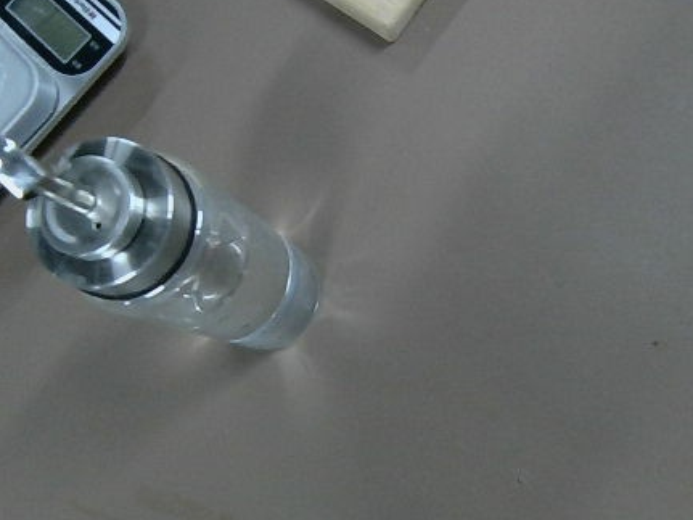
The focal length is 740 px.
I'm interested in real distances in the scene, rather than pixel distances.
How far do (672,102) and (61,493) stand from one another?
14.55 inches

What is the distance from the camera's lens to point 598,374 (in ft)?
1.13

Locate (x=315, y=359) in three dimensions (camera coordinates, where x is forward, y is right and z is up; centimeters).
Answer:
(37.7, -1.5, -5.1)

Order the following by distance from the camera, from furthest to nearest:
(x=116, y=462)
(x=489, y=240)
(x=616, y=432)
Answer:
(x=116, y=462)
(x=489, y=240)
(x=616, y=432)

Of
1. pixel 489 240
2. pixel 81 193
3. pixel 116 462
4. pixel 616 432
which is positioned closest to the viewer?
pixel 81 193

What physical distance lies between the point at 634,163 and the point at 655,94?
3.7 cm

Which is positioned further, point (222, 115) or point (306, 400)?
point (222, 115)

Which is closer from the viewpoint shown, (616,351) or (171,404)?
(616,351)

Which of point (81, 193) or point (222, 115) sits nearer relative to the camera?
point (81, 193)

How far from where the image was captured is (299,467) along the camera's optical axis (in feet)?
1.21

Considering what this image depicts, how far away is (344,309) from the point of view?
0.38 m

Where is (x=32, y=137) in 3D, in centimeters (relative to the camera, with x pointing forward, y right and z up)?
(40.0, -16.0, 6.2)

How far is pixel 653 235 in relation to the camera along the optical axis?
1.149 ft

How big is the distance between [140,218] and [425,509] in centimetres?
20.7

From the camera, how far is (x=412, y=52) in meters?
0.39

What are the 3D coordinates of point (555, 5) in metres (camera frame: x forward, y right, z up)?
(0.381, 0.107, 0.130)

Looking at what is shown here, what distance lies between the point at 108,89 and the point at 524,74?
228mm

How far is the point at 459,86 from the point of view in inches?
15.17

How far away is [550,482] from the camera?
34.1 cm

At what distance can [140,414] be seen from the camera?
394 millimetres

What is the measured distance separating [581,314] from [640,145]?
0.09 m

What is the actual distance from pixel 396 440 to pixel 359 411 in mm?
23

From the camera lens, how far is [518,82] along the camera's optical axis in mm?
378
